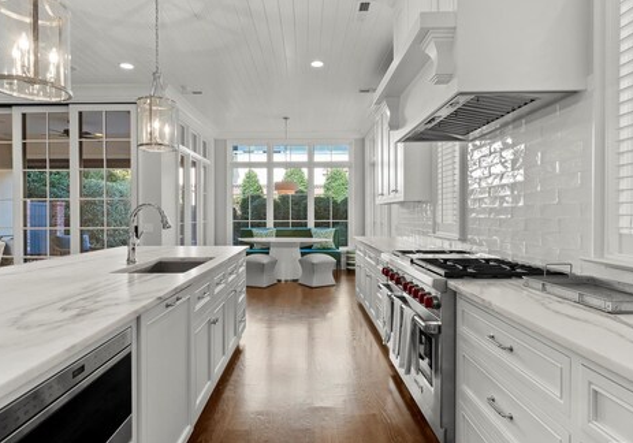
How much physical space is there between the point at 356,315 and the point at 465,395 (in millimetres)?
2947

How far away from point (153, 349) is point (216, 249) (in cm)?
194

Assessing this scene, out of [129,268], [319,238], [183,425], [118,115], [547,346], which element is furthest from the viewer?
[319,238]

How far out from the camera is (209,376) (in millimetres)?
2449

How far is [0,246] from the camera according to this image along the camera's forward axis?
10.7 feet

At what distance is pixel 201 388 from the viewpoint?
89.3 inches

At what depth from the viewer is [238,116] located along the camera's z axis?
7.20 m

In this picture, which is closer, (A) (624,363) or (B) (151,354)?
(A) (624,363)

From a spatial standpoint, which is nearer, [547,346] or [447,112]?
[547,346]

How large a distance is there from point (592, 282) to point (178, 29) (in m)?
3.75

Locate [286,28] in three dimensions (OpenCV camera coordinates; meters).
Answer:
(-0.28, -1.76, 3.59)

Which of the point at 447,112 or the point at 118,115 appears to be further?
the point at 118,115

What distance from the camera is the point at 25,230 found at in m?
5.56

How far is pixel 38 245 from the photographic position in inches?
219

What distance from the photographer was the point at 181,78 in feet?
16.7

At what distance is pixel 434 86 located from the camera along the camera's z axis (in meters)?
2.27

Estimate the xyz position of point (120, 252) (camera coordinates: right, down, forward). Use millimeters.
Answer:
(-1597, 250, 3228)

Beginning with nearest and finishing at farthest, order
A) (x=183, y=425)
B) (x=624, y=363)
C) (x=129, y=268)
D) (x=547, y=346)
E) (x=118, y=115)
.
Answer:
(x=624, y=363) → (x=547, y=346) → (x=183, y=425) → (x=129, y=268) → (x=118, y=115)

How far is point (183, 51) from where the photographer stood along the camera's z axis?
165 inches

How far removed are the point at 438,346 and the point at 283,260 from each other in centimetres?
524

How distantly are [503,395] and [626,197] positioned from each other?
0.95 metres

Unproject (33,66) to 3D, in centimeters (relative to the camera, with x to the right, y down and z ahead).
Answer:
(-118, -65, 163)

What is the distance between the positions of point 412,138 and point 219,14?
6.40 feet
